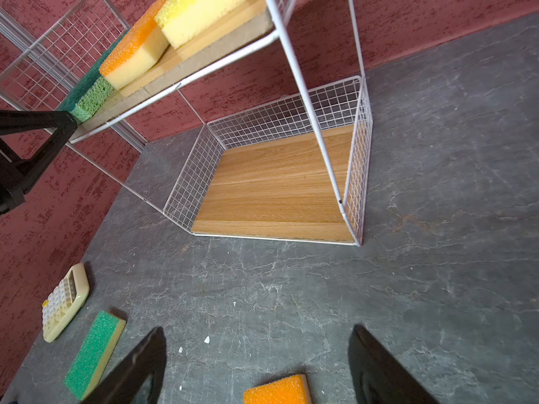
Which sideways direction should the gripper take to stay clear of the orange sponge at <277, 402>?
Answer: Left
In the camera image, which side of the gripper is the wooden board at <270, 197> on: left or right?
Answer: Right
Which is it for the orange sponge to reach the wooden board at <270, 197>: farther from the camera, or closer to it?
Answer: Farther
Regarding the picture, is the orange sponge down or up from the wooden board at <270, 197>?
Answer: Down
